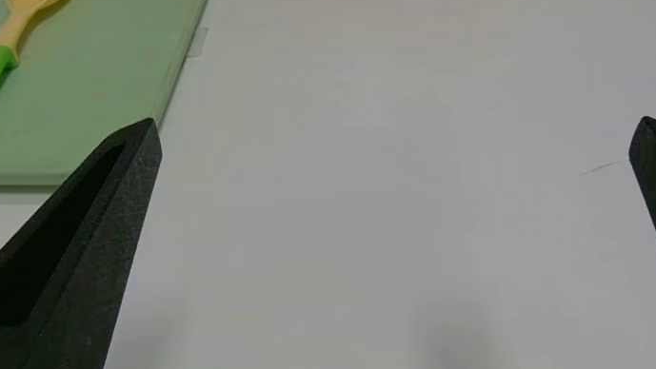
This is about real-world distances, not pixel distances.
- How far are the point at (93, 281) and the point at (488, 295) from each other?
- around 16.2 cm
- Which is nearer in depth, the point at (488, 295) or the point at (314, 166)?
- the point at (488, 295)
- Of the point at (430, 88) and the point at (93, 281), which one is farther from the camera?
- the point at (430, 88)
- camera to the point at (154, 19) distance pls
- around 36.0 cm
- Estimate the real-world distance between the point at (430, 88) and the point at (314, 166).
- around 8.0 cm
